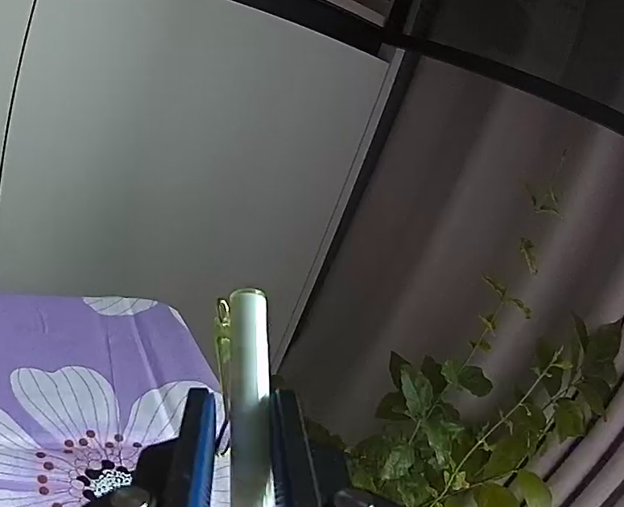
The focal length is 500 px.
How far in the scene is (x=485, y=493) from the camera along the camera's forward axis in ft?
1.678

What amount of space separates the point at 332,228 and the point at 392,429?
0.407 meters

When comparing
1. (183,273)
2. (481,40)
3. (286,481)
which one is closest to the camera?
(286,481)

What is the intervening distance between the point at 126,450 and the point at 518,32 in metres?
0.653

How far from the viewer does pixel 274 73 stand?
0.640 metres

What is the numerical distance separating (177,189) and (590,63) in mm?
566

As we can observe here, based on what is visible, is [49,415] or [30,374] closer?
[49,415]

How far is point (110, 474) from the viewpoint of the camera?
258 millimetres

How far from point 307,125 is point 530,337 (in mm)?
432

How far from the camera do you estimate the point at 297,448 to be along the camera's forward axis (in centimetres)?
9.6

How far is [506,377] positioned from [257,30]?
0.557 meters

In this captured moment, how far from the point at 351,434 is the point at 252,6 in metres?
0.712

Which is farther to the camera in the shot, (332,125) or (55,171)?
(332,125)

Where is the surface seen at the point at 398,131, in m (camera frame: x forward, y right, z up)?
(0.814, 0.150, 0.206)

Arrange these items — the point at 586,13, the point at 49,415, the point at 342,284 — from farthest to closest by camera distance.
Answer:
the point at 342,284, the point at 586,13, the point at 49,415

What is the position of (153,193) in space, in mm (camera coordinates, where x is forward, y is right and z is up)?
(629, -208, 81)

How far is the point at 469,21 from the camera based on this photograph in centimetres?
63.2

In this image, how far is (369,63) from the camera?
71.6 cm

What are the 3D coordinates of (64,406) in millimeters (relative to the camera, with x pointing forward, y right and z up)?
(292, -165, -103)

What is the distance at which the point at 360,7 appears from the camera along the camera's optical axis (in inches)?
26.93

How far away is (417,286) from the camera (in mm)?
770

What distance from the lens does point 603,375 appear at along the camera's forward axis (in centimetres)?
53.3

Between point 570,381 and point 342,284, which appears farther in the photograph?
point 342,284
